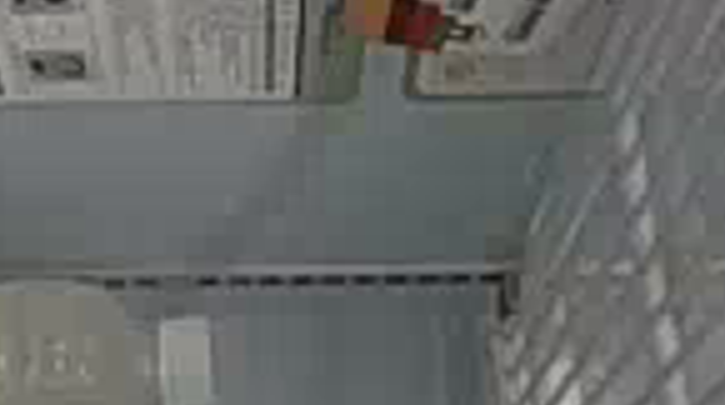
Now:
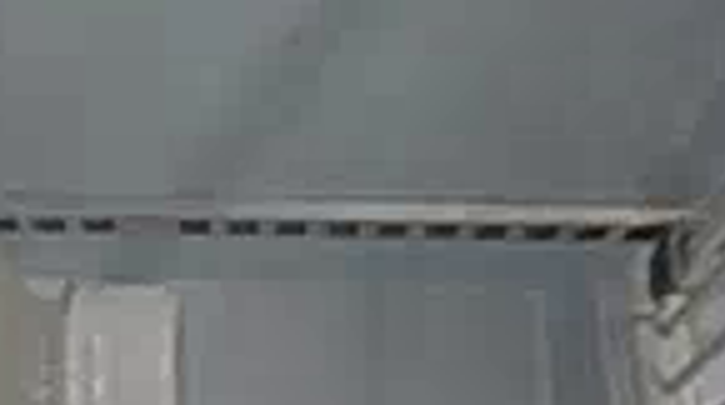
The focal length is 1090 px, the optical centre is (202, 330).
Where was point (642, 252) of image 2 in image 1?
[491, 290]
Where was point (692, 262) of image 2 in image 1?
[518, 295]
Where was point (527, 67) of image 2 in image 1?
[402, 185]
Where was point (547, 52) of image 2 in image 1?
[412, 177]
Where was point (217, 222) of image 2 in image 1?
[223, 275]
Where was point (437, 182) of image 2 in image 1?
[359, 248]
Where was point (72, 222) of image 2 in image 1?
[129, 277]
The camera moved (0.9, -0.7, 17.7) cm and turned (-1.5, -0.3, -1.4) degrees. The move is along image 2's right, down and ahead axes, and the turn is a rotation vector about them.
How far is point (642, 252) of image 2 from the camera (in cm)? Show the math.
Same point in image 1: (491, 290)
Lens distortion: small
Without the rotation = (491, 290) rotated by (1.5, 0.3, 1.4) degrees = (499, 268)
Parallax in x = 499 - 642 = -143 px
Pixels from centre = 499 - 202 = 297 px
Depth = (focal length * move right - pixels from centre * move ahead) / parallax = (1090 * 0.9 - 297 * 17.7) / (-143) = (981 - 5256.9) / (-143) = -4275.9 / (-143) = 29.9 cm
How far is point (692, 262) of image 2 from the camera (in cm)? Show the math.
Same point in image 1: (518, 295)
Lens distortion: small
Without the rotation = (518, 295) rotated by (1.5, 0.3, 1.4) degrees = (526, 274)
Parallax in x = 526 - 692 = -166 px
Pixels from centre = 526 - 202 = 324 px
Depth = (focal length * move right - pixels from centre * move ahead) / parallax = (1090 * 0.9 - 324 * 17.7) / (-166) = (981 - 5734.8) / (-166) = -4753.8 / (-166) = 28.6 cm
